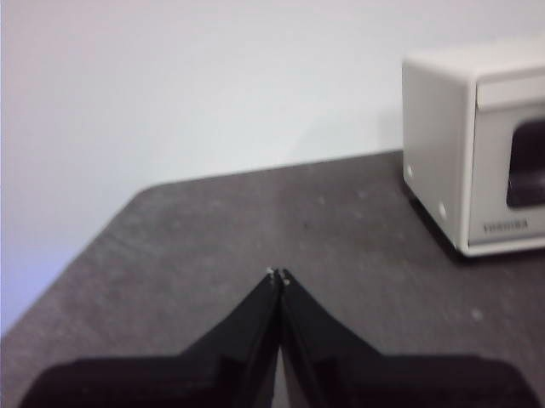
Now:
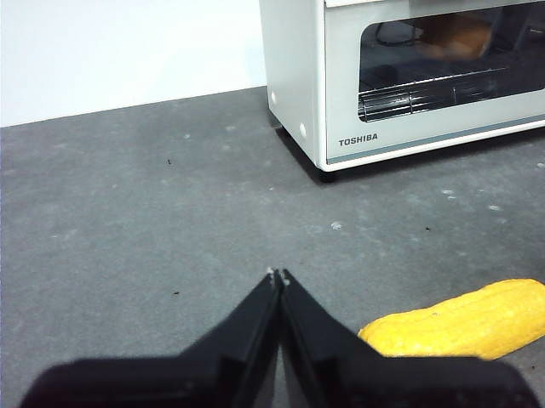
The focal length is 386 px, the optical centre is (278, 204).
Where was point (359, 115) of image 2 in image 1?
[508, 203]
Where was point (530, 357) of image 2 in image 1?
out of view
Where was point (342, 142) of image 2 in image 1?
[487, 228]
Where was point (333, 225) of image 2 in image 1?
[473, 314]
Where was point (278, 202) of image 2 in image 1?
[412, 280]
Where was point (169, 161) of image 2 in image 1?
[305, 225]
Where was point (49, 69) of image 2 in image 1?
[212, 137]
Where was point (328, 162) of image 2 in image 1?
[469, 246]
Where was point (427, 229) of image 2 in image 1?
out of view
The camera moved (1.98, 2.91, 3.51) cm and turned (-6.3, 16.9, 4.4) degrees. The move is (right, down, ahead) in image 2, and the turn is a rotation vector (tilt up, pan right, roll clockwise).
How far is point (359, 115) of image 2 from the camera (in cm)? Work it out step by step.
Same point in image 1: (508, 203)
Lens distortion: small
Without the rotation = (508, 203) rotated by (6.3, -16.9, -4.4) degrees = (372, 151)
Shift in y = 151 - 115 = 36 px
Pixels from centre = 151 - 204 = -53 px
Depth = (focal length * move down - pixels from centre * move ahead) / shift = (386 * 2.91 - (-53) * 3.51) / 36 = (1123.26 - (-186.03)) / 36 = 1309.29 / 36 = 36.4 cm
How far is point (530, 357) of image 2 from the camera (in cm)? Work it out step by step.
Same point in image 1: out of view, so can't triangulate
Depth: about 23.1 cm
